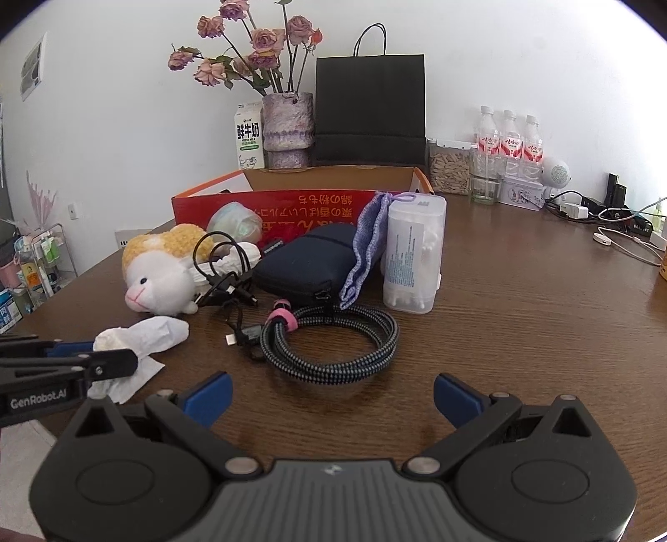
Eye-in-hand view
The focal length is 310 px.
Give me the range from the camera to the spot at (441, 336). -> 0.217 meters
What's the depth to the spot at (437, 235)? -> 0.210 meters
Looking at this photo, would you say the spot at (147, 358) is nearer to the camera than the spot at (295, 101)? -> Yep
How much farther than the spot at (463, 300) is the spot at (264, 159) from the camera? -> 0.473 meters
